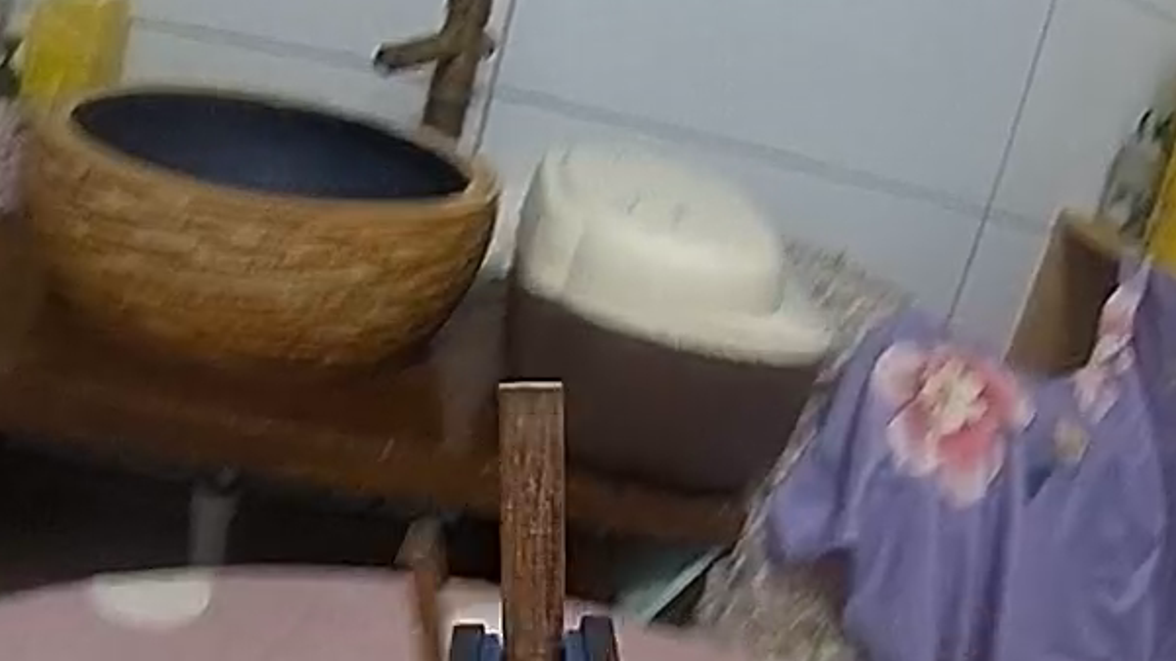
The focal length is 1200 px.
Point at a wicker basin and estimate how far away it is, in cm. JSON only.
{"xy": [220, 225], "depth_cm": 78.6}
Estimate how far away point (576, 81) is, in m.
1.219
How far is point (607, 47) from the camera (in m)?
1.209
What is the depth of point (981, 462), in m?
0.873
